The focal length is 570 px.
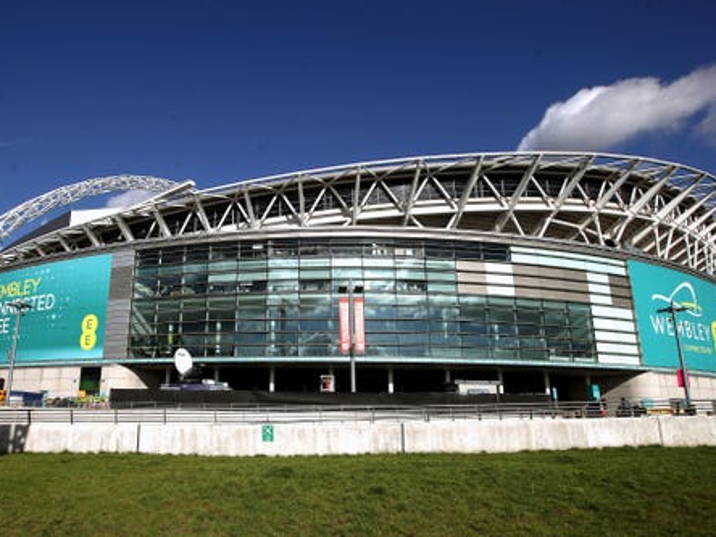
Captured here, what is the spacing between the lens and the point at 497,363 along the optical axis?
5139 centimetres

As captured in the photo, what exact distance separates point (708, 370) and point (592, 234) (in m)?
18.1

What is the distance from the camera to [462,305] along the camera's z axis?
52.0 m

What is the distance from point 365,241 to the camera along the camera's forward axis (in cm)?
5209

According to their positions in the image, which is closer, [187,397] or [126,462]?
[126,462]

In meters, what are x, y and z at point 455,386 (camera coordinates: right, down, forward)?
(6.84, 8.40, 42.04)

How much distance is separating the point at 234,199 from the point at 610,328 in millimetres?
39040

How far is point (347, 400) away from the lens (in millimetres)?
29208

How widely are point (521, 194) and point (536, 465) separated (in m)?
45.7

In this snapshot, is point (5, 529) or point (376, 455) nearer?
point (5, 529)

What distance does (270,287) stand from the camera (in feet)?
167

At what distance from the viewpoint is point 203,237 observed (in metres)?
53.3

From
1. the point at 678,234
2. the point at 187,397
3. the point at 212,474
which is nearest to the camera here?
the point at 212,474

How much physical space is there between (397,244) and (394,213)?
7.78m

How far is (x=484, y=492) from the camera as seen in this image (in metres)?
15.2

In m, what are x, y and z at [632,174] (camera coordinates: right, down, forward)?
(28.73, -9.89, 63.79)

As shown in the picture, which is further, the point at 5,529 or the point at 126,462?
the point at 126,462

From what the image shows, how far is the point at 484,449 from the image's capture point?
21.9 meters

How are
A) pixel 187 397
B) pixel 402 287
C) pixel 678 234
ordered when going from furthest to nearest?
pixel 678 234, pixel 402 287, pixel 187 397

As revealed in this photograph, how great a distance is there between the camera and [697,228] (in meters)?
78.2

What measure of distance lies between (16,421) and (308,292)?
2957 centimetres

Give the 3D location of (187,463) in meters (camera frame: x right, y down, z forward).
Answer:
(-5.66, 6.48, 18.65)

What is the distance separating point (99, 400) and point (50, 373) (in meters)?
18.3
